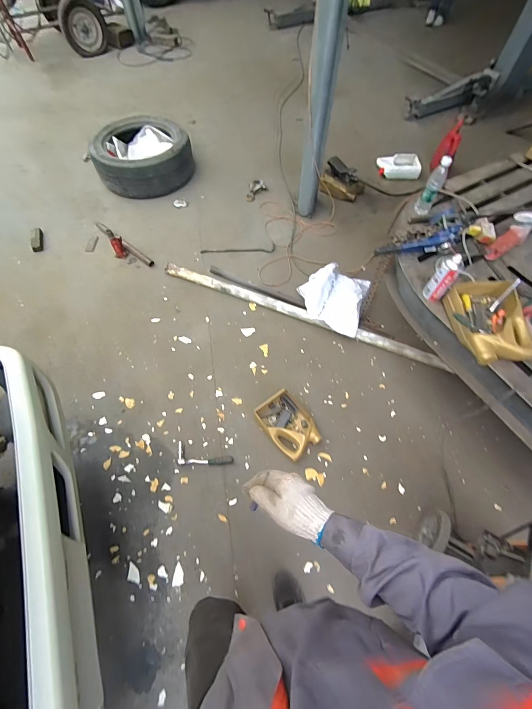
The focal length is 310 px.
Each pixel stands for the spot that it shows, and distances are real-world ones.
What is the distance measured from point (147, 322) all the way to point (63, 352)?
0.459 metres

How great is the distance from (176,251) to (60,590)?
1830 millimetres

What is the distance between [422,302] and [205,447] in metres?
1.097

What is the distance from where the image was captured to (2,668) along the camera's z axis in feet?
2.038

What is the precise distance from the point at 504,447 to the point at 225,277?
167.8 centimetres

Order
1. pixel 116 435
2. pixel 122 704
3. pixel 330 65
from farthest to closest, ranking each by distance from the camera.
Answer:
pixel 330 65, pixel 116 435, pixel 122 704

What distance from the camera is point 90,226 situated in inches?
83.32

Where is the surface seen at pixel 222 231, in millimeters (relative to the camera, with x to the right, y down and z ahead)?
(-302, -854, 2164)

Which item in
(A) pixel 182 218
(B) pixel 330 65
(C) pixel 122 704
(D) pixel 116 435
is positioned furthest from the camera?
(A) pixel 182 218

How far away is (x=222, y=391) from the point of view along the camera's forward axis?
60.44 inches

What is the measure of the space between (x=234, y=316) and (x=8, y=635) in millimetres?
1446

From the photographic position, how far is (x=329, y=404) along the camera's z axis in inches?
59.74

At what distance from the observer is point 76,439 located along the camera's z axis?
4.552 ft

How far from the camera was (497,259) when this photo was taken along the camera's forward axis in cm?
126.5

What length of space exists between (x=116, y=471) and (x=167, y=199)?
193.8 cm

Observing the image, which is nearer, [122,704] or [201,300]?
[122,704]

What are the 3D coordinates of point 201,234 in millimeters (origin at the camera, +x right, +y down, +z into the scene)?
(-447, -822, 2145)

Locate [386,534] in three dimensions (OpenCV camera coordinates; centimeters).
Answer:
(16.2, 24.4, 40.7)

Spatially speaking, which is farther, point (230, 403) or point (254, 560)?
point (230, 403)

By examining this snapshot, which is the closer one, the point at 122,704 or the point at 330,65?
the point at 122,704

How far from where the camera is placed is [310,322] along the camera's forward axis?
171.5 centimetres

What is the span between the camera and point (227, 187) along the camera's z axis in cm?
239.5

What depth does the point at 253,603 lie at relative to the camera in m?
1.118
